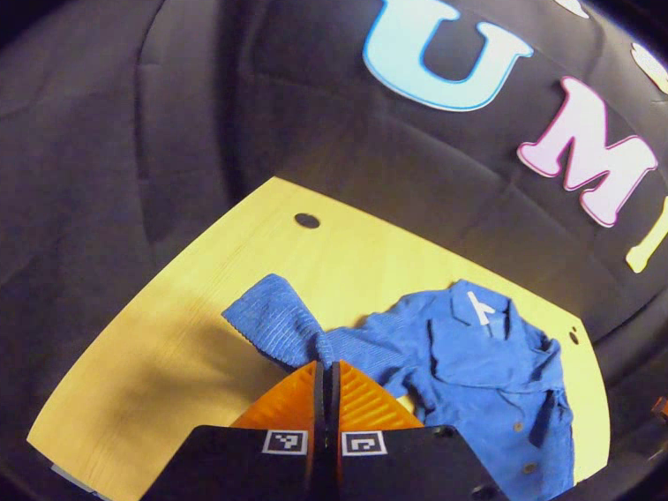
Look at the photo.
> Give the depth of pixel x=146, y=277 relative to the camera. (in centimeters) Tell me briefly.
The camera sees pixel x=146, y=277 at a depth of 72.5 centimetres.
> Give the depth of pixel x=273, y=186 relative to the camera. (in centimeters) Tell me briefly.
The camera sees pixel x=273, y=186 at a depth of 66.0 centimetres.
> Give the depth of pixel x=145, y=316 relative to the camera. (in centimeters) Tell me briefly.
The camera sees pixel x=145, y=316 at a depth of 29.4 centimetres.
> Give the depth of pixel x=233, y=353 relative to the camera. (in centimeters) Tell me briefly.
The camera sees pixel x=233, y=353 at a depth of 30.4 centimetres.
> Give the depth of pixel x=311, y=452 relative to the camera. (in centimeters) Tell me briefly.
The camera sees pixel x=311, y=452 at a depth of 6.3 centimetres.
